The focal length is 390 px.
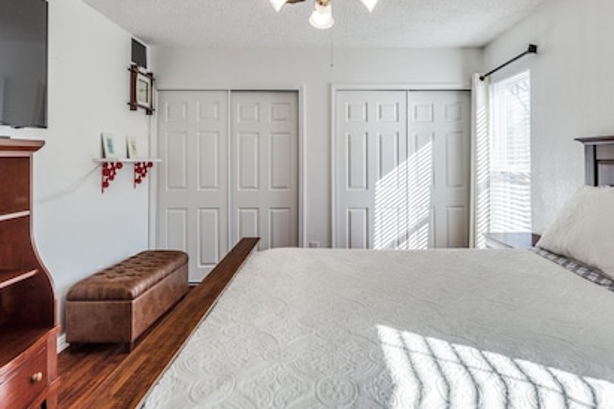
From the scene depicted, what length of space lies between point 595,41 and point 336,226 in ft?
8.50

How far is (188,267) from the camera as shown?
3999mm

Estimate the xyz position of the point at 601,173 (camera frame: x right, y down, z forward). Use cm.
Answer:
(164, -17, 206)

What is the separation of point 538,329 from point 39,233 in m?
2.64

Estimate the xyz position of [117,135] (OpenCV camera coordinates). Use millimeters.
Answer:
(-1543, -587, 3294)

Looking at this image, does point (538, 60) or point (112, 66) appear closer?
point (538, 60)

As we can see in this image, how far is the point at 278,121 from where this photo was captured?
395 cm

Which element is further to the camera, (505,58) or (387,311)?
(505,58)

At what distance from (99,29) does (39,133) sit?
1.03 m

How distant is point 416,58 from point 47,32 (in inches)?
117

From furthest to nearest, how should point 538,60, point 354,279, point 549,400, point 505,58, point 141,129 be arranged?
1. point 141,129
2. point 505,58
3. point 538,60
4. point 354,279
5. point 549,400

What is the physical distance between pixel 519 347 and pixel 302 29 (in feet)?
9.46

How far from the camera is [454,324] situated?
1194mm

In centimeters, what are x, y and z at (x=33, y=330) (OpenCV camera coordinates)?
(-130, 59, 205)

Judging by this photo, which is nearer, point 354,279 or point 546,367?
point 546,367

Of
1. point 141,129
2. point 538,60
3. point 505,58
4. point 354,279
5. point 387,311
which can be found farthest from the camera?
point 141,129

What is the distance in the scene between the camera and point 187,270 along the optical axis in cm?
362

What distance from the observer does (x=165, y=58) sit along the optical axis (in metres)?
3.83

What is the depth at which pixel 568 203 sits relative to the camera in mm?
1932

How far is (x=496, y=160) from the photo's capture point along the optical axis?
350cm

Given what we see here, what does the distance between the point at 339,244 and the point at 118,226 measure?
6.49 feet

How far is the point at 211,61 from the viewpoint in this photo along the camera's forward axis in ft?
12.5

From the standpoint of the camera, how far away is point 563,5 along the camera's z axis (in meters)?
2.30
